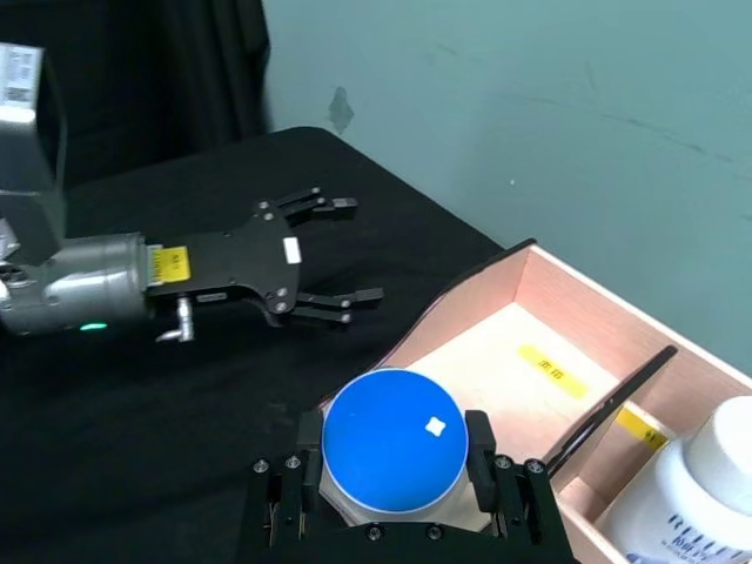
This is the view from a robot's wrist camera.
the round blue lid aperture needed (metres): 0.046
